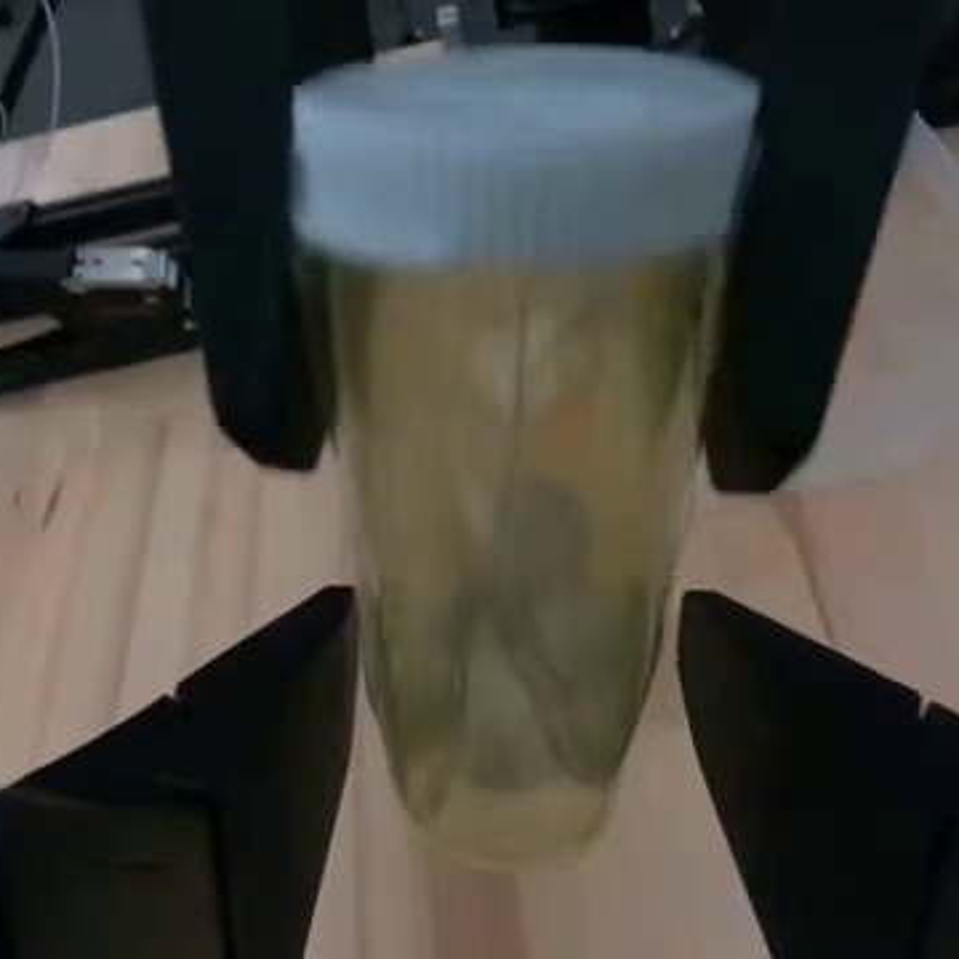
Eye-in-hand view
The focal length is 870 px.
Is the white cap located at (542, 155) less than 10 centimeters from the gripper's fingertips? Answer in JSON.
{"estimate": true}

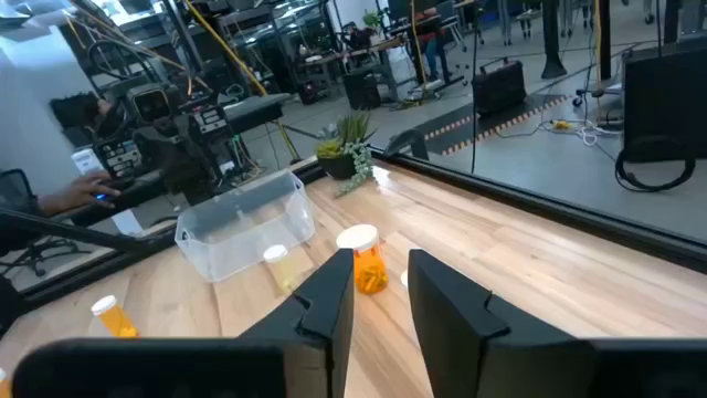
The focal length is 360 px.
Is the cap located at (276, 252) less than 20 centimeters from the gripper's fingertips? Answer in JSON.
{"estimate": false}

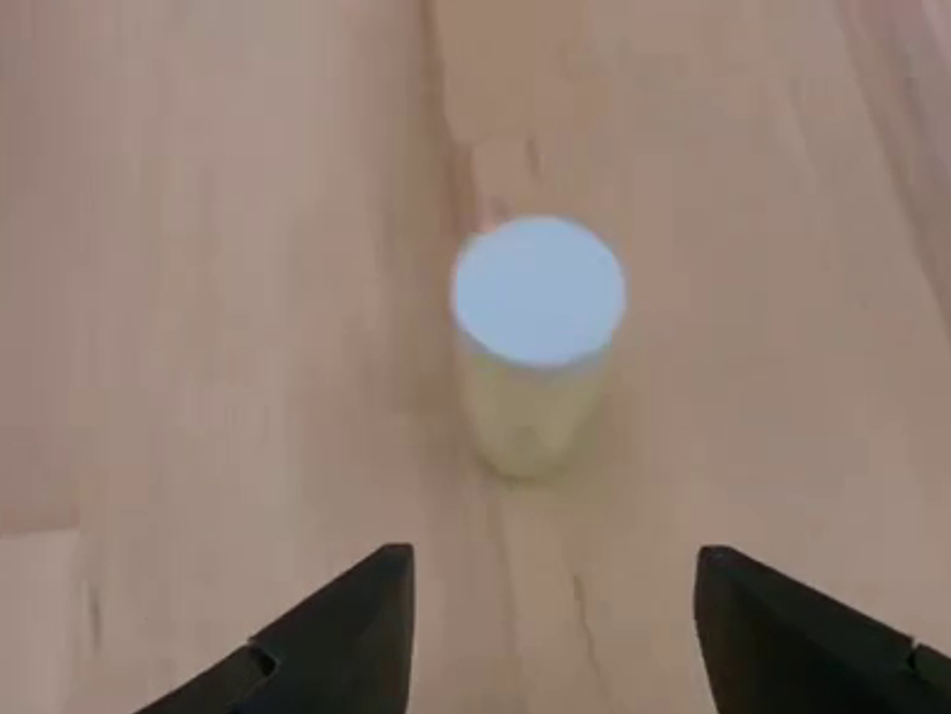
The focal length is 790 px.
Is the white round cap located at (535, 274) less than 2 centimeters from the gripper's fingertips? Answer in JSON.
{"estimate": false}

